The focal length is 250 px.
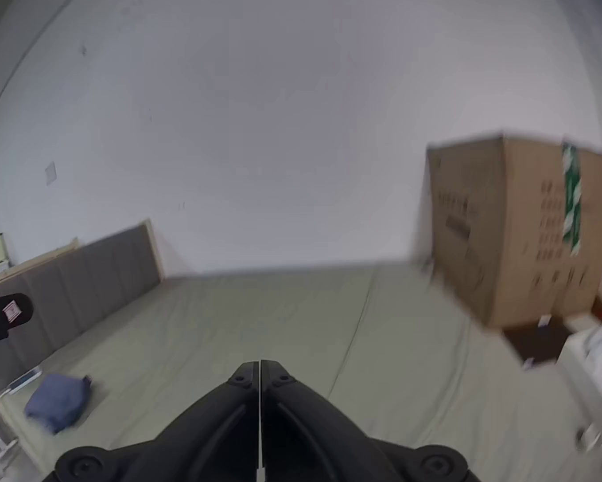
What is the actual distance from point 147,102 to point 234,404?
1590 mm

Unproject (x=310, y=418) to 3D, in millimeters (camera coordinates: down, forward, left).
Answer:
(53, 64, -5)

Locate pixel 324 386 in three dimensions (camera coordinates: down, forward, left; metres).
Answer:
(0.318, 0.495, -0.061)

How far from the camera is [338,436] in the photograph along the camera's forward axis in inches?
2.19

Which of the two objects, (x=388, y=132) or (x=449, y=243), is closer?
(x=449, y=243)

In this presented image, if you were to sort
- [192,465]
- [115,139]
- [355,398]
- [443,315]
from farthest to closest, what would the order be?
[115,139] > [443,315] > [355,398] > [192,465]

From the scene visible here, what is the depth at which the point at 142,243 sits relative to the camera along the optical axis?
4.026ft

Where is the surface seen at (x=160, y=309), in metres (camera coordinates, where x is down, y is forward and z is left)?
(0.298, 0.956, 0.614)

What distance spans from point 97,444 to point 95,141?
1.752 m

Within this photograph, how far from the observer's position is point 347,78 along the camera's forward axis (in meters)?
0.981

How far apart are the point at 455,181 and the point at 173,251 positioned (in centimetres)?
144.4

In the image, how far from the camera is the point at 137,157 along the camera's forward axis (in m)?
1.219

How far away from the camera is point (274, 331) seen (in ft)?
2.398

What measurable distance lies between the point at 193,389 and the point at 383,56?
1.423 metres

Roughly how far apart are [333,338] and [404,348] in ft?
0.650

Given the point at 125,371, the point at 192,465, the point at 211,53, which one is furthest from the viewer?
the point at 211,53

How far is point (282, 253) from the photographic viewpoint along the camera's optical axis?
1253mm

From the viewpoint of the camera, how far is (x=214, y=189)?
1216 mm

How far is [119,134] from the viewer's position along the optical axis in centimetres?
119.2

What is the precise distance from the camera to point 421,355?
0.545m

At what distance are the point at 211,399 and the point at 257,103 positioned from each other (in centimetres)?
123.3

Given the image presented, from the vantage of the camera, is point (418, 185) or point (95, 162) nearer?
point (418, 185)

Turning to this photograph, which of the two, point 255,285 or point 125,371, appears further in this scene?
point 255,285
